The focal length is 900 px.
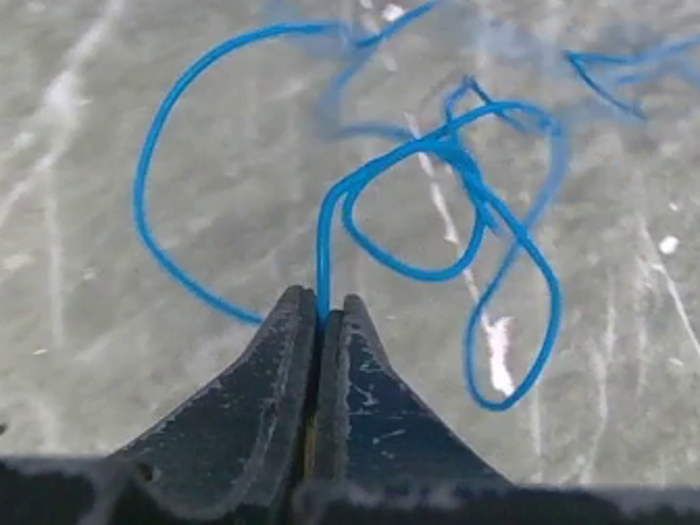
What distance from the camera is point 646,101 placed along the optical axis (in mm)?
354

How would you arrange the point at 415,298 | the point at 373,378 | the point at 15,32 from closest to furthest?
the point at 373,378 < the point at 15,32 < the point at 415,298

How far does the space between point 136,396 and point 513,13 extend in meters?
0.20

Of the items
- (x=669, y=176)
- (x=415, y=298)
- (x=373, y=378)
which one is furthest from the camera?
(x=669, y=176)

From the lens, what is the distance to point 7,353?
0.29 metres

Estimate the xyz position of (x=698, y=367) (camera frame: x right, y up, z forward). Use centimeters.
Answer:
(14.0, -4.2, 36.0)

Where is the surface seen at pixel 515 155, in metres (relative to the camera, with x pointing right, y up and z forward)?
(0.063, 0.041, 0.340)

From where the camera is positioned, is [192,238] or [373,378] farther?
[192,238]

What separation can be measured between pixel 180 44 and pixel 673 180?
20.0cm

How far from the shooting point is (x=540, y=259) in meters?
0.34

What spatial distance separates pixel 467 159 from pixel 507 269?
0.145ft

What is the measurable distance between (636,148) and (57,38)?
8.70 inches

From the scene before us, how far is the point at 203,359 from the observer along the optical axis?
310mm

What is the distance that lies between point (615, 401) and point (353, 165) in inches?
5.43

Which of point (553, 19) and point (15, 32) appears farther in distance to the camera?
point (553, 19)

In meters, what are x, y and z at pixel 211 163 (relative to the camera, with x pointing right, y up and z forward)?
(-0.048, 0.034, 0.311)

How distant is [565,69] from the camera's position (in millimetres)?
345

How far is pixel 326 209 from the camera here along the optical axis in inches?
12.45

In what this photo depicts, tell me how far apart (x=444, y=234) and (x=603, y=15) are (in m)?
0.11

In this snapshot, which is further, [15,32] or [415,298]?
[415,298]

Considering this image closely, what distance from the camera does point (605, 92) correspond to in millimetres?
350

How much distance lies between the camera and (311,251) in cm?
32.0

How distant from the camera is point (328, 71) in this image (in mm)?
321
